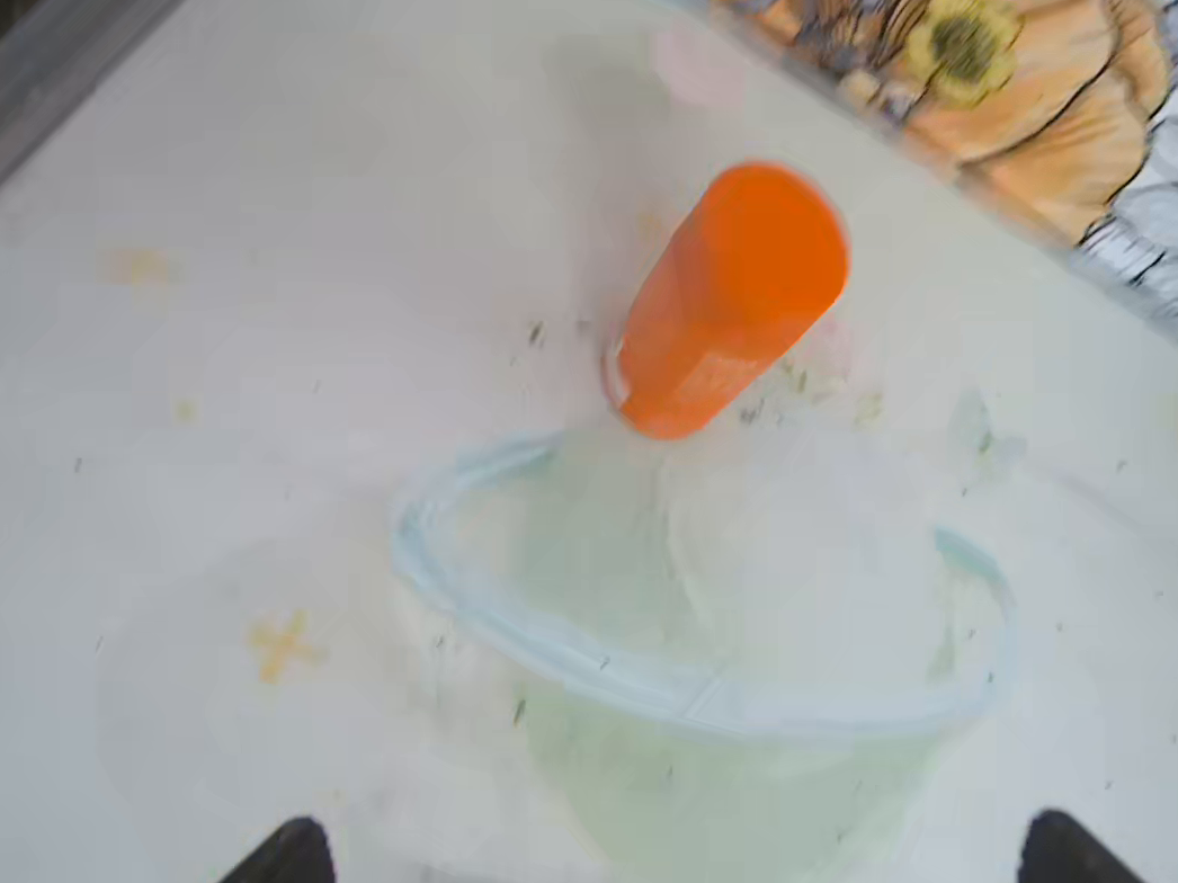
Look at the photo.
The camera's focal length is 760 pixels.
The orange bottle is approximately 1.9 in in width.
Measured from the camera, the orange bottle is 8.9 in away.
